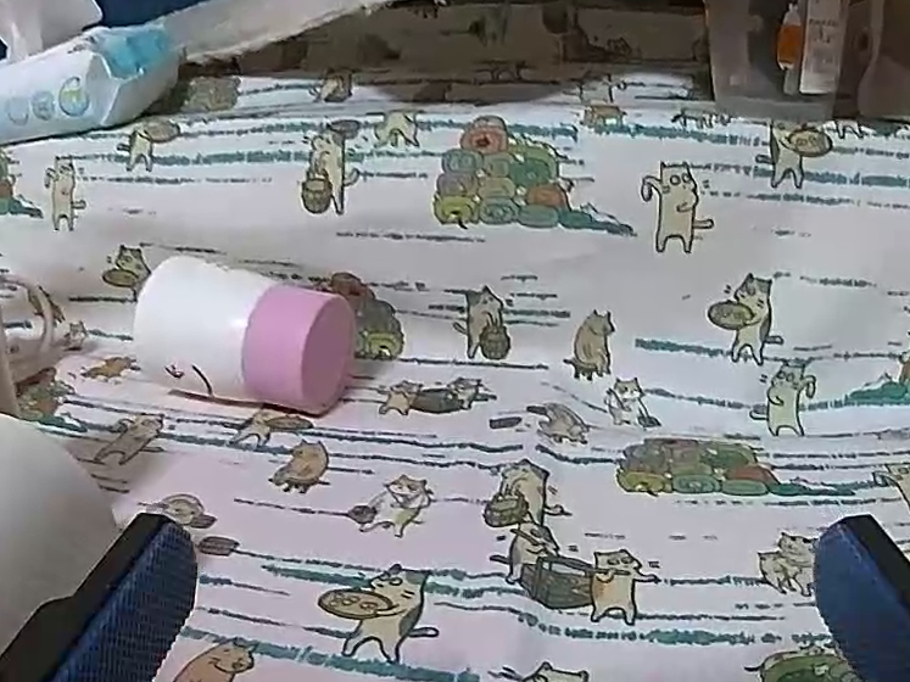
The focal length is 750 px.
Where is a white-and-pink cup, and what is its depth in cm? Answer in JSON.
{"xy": [246, 350], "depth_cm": 36.9}
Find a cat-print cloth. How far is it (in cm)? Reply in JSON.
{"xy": [630, 335], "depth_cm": 45.0}
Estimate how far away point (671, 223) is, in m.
0.417
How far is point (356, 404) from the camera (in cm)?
40.6
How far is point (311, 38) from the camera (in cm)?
57.0
